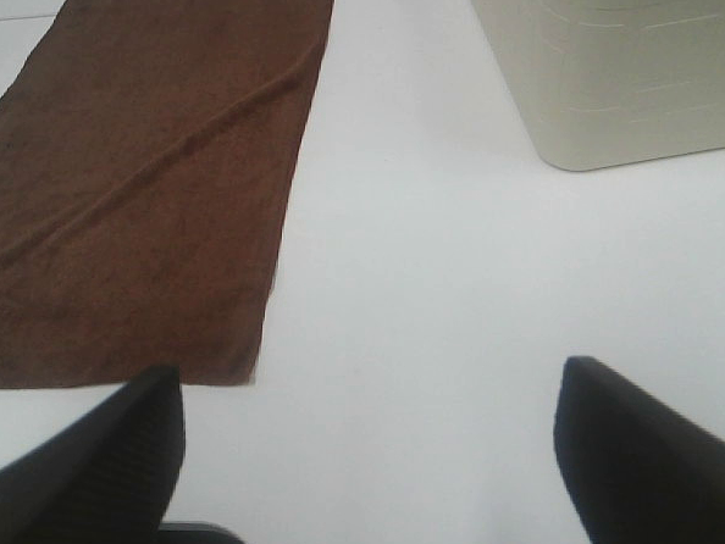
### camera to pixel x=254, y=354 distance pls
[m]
0.412 m.

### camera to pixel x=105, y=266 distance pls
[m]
0.472 m.

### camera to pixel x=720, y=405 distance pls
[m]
0.357 m.

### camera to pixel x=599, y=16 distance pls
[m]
0.355 m.

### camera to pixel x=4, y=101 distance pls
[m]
0.612 m.

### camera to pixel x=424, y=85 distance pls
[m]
0.562 m.

